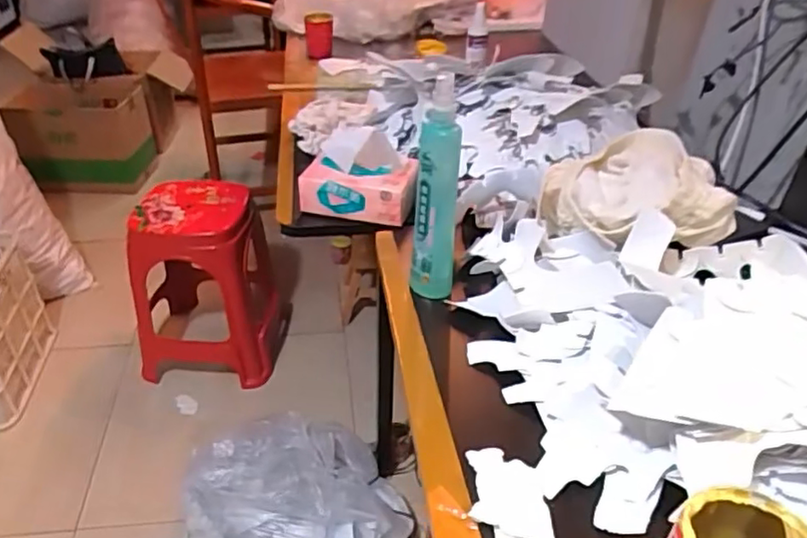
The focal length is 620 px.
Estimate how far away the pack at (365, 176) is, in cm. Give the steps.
Edges: (298, 177), (417, 176)
Actual size ≈ 14.5 cm
Size in pixels = √((417 − 298)² + (177 − 176)²) = 119 px
Distance = focal length × actual size / size in pixels = 620 × 14.5 / 119 = 75.5 cm
